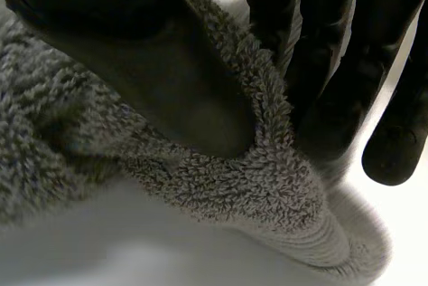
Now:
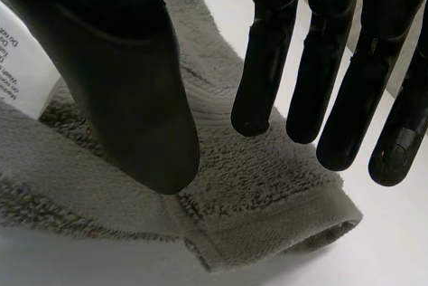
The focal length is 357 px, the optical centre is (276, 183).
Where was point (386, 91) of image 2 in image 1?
out of view
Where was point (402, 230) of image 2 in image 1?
out of view
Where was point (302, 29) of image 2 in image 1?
out of view
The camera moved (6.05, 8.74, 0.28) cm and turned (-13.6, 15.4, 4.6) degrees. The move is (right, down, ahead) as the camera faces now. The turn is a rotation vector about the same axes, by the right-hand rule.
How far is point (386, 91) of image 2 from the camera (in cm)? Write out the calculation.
In image 1: out of view, so can't triangulate
Depth ≈ 65.8 cm
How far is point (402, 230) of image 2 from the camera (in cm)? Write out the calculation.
In image 1: out of view, so can't triangulate
Depth ≈ 30.7 cm
